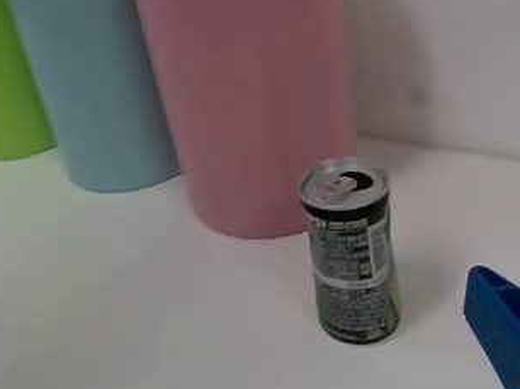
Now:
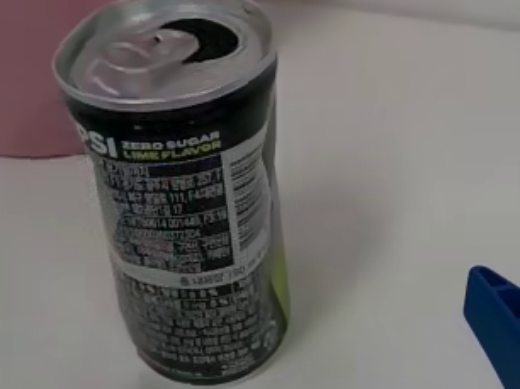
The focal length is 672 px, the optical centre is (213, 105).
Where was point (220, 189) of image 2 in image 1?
[366, 242]
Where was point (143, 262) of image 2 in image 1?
[333, 275]
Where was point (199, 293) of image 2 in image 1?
[357, 291]
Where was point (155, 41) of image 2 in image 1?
[338, 181]
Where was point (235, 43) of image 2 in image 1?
[371, 182]
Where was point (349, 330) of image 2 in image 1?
[431, 324]
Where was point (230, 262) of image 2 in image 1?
[370, 277]
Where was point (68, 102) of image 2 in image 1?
[303, 204]
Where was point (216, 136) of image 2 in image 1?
[365, 220]
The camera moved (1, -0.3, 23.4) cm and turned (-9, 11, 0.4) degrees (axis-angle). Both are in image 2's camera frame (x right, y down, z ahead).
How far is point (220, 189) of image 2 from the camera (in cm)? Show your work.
Match in image 1: (366, 242)
Lens distortion: small
Corrected for the turn = (366, 242) rotated by (9, -11, -0.4) degrees = (233, 132)
Parallax in y = 132 − 189 = -57 px
Pixels from centre = 132 − 105 = 27 px
Depth = (focal length × move down − pixels from centre × move ahead) ÷ parallax = (672 × (-0.3) − 27 × 23.4) ÷ (-57) = (-201.6 − 631.8) ÷ (-57) = -833.4 ÷ (-57) = 14.6 cm
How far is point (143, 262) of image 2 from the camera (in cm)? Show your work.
Match in image 1: (333, 275)
Lens distortion: small
Corrected for the turn = (333, 275) rotated by (9, -11, -0.4) degrees = (202, 164)
Parallax in y = 164 − 262 = -98 px
Pixels from centre = 164 − 105 = 59 px
Depth = (focal length × move down − pixels from centre × move ahead) ÷ parallax = (672 × (-0.3) − 59 × 23.4) ÷ (-98) = (-201.6 − 1380.6) ÷ (-98) = -1582.2 ÷ (-98) = 16.1 cm
